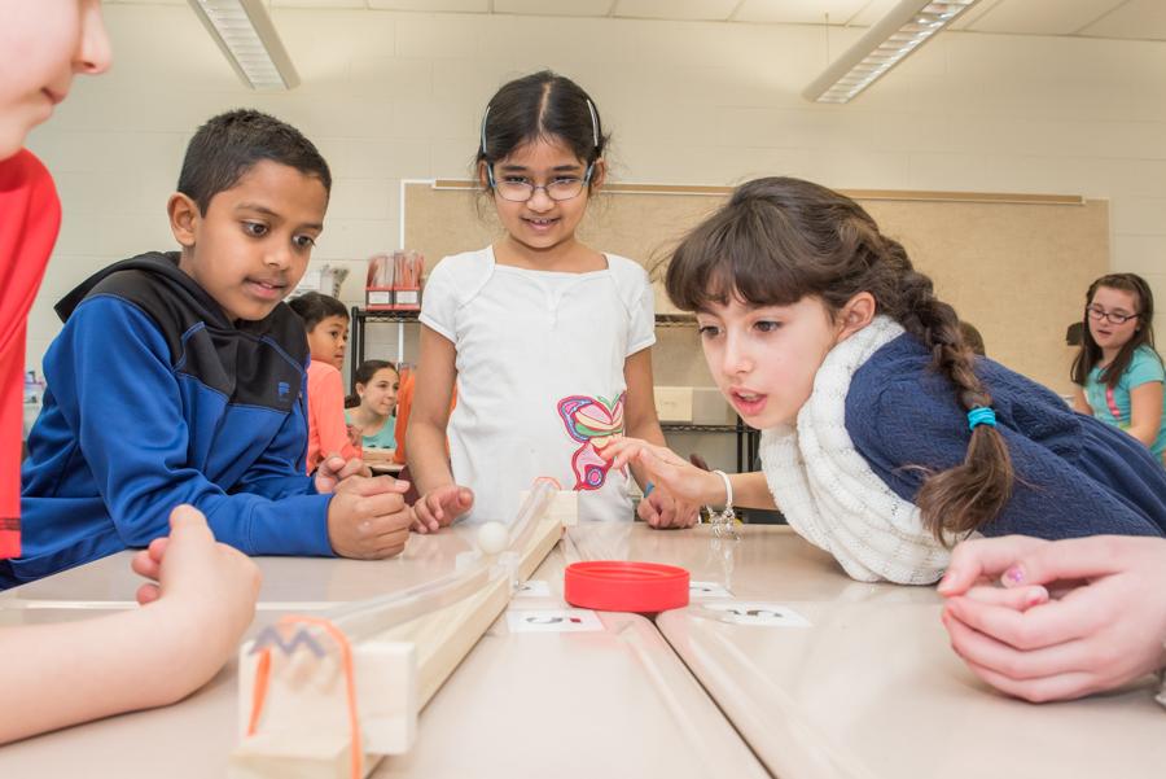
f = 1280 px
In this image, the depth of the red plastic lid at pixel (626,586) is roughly 110 cm.
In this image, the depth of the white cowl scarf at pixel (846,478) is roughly 127 cm.
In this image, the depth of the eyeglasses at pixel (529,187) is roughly 178 cm.
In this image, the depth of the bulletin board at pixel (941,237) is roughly 444 cm.
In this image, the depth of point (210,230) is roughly 150 cm.
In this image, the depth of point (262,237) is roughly 151 cm.
